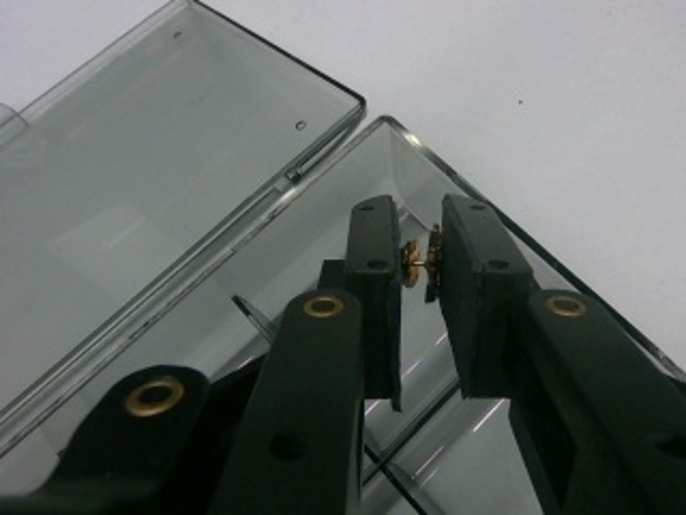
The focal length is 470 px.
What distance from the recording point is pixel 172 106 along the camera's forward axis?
188 millimetres

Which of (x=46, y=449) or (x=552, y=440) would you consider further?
(x=46, y=449)

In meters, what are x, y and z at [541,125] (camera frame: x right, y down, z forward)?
(0.072, -0.048, 0.164)

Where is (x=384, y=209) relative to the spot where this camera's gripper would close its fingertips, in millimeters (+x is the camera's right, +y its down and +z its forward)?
(-10, -13, -5)

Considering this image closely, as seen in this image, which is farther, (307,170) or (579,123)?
(579,123)

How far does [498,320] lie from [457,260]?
1.6 cm

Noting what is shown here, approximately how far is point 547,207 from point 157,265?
136 mm

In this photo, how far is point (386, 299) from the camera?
84 millimetres

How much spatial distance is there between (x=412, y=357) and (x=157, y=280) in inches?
3.51

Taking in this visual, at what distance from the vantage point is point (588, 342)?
6.6cm

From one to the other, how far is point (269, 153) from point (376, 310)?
10.8cm

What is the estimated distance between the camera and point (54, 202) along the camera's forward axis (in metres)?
0.181

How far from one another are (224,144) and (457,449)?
134 mm

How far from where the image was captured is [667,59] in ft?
0.539

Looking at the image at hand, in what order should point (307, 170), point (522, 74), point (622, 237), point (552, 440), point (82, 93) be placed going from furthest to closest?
point (82, 93)
point (522, 74)
point (622, 237)
point (307, 170)
point (552, 440)

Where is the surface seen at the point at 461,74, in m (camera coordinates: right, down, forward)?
(0.046, -0.070, 0.175)

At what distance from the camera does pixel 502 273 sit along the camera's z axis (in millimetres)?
79

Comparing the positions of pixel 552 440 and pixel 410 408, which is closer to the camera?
pixel 552 440

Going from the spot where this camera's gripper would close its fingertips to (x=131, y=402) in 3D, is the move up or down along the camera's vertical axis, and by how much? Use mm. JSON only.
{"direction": "down", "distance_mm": 17}

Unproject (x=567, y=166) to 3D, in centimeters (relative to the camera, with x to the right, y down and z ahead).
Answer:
(7.9, -3.2, 15.7)

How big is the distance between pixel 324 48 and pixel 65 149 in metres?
0.108

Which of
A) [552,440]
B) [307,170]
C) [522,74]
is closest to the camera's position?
[552,440]

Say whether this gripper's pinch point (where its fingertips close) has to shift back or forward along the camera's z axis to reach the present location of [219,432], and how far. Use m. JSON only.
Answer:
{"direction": "back", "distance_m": 0.043}

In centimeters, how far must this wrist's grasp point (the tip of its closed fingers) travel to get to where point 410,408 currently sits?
5.2

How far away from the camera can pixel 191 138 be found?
7.18 inches

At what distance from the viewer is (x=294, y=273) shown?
15.6cm

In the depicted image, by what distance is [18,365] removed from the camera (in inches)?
6.43
